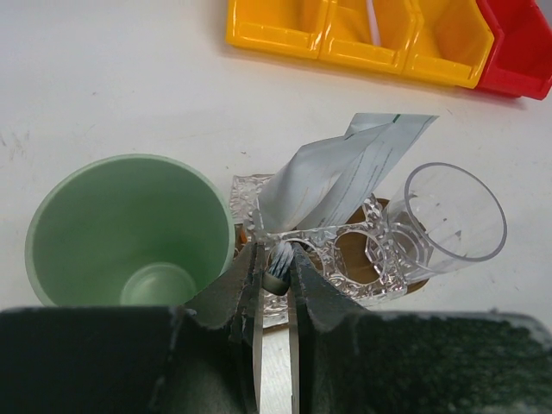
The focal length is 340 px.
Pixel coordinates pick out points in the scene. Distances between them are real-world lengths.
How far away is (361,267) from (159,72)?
0.332 meters

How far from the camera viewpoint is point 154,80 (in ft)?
1.291

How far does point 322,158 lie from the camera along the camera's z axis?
6.68 inches

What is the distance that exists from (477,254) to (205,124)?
29.5 centimetres

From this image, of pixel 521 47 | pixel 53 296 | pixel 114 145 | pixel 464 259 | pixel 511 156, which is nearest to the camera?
pixel 53 296

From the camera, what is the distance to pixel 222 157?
14.40 inches

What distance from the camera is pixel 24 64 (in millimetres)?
365

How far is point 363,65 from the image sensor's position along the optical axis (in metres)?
0.454

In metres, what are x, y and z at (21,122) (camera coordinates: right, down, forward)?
(-0.253, -0.087, 0.332)

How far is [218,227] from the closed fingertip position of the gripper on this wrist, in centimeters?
4.4

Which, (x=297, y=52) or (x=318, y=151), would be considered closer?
(x=318, y=151)

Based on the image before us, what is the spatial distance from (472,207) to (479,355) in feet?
0.951

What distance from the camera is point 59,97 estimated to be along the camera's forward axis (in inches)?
13.99

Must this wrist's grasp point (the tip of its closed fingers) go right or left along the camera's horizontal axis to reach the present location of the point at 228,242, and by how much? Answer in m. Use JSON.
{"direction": "left", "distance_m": 0.022}

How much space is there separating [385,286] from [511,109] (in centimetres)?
47.4

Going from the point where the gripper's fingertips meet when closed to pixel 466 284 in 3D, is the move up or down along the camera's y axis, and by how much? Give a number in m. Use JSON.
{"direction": "down", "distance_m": 0.061}

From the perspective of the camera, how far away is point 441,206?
299 millimetres

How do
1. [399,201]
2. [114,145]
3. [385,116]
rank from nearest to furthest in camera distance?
[385,116], [399,201], [114,145]

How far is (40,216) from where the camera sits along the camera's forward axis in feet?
0.482

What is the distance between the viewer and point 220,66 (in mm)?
427

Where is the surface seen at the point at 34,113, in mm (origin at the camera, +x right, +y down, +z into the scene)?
(-246, -99, 340)

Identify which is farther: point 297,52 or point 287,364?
point 297,52

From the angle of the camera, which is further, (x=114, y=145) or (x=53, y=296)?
(x=114, y=145)

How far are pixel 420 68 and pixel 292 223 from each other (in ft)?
1.230

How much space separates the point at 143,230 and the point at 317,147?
5.09 inches

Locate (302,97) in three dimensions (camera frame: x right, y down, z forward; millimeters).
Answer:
(33, -146, 434)

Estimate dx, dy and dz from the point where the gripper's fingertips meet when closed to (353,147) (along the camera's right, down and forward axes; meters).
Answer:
(0.040, -0.051, 0.028)
